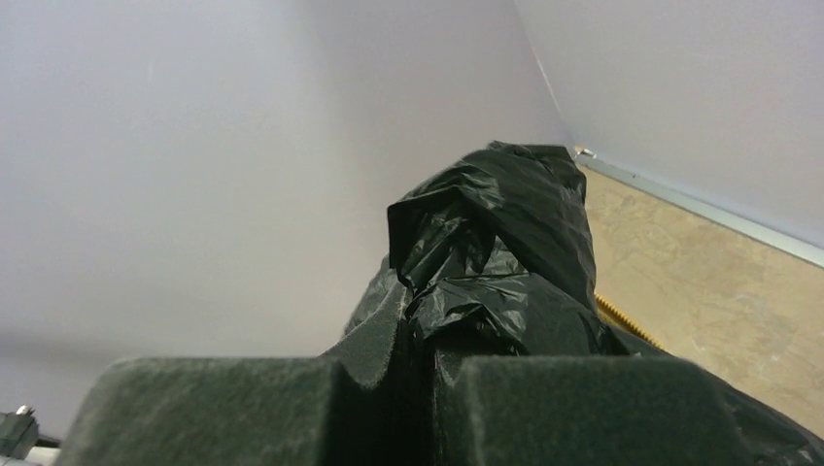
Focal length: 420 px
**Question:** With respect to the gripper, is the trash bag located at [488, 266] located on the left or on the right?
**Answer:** right

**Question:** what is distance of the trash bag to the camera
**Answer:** 12.2cm

